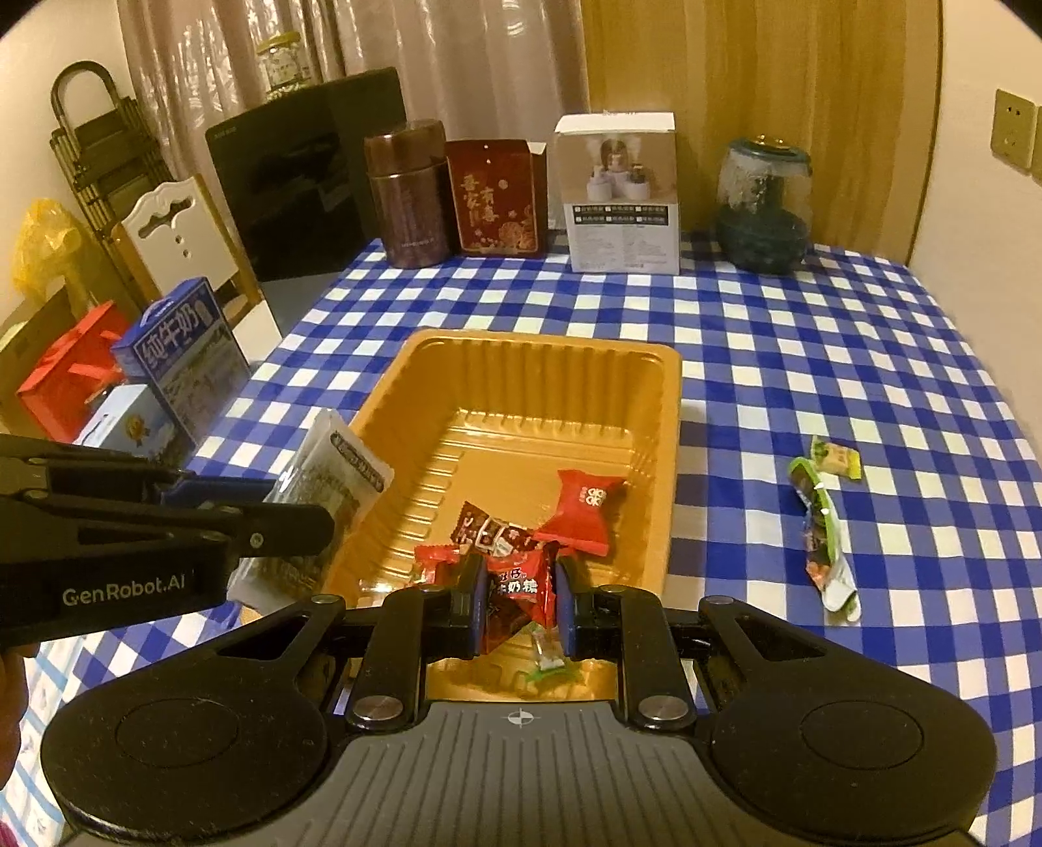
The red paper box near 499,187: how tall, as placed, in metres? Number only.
0.154

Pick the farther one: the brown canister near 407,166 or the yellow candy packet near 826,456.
brown canister

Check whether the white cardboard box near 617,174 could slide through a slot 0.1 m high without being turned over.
No

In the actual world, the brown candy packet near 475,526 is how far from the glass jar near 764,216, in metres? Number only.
0.480

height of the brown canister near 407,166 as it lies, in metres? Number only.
0.183

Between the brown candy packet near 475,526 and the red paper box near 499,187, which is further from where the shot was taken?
red paper box

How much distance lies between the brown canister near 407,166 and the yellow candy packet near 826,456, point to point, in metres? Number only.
0.565

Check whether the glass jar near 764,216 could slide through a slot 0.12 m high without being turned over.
No

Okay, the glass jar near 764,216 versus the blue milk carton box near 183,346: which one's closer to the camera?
glass jar

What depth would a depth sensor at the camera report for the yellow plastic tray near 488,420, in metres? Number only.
0.408

